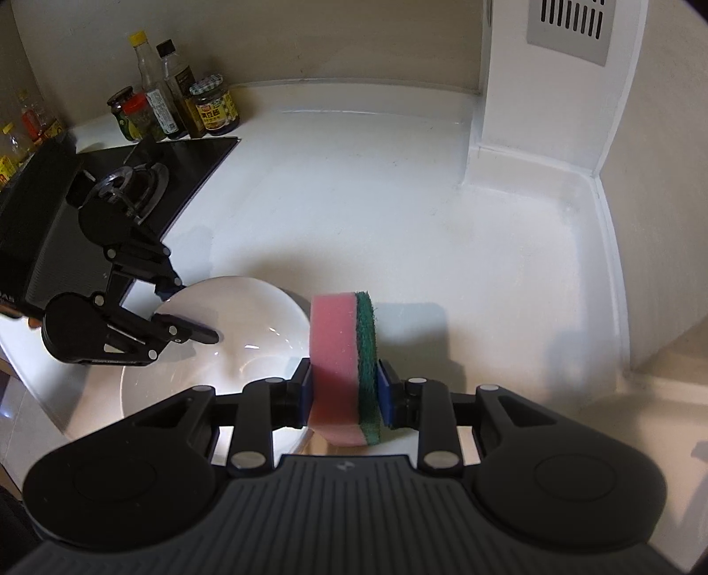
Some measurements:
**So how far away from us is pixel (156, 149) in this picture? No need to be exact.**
17 inches

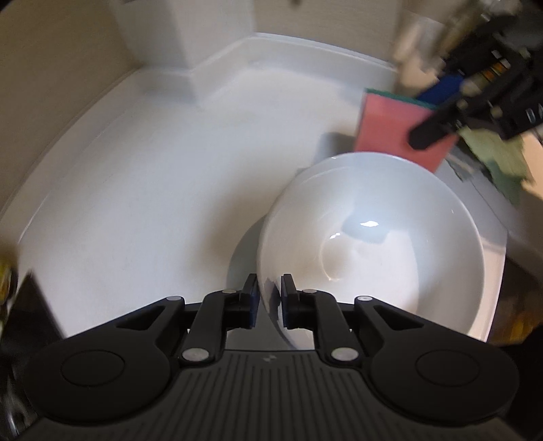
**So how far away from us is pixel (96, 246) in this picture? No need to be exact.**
7 inches

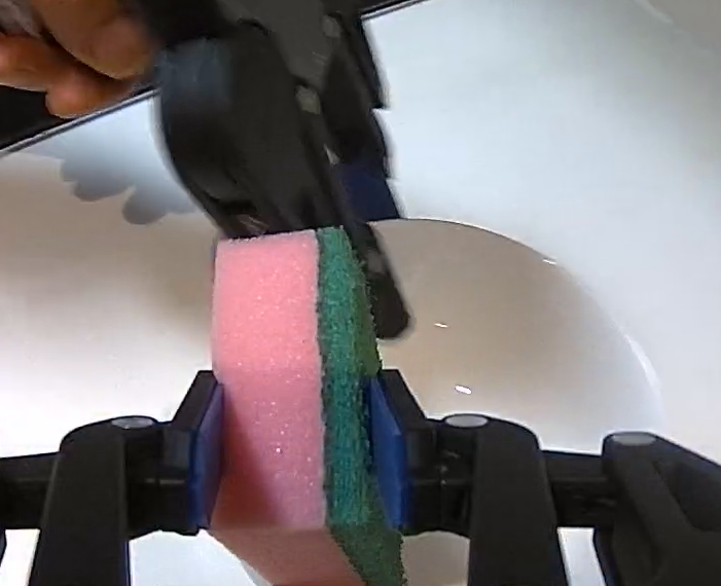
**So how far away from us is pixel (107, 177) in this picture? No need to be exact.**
11 inches

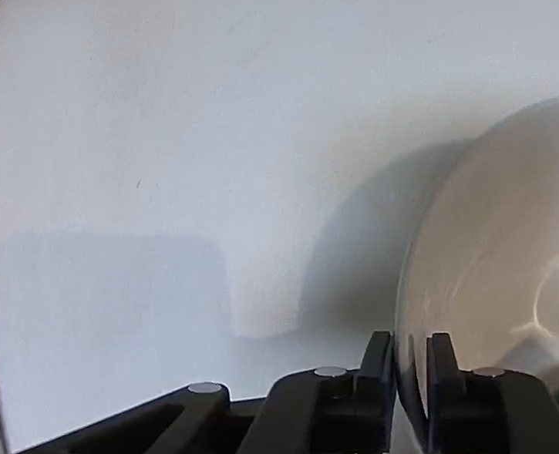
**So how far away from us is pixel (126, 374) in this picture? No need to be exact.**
7 inches

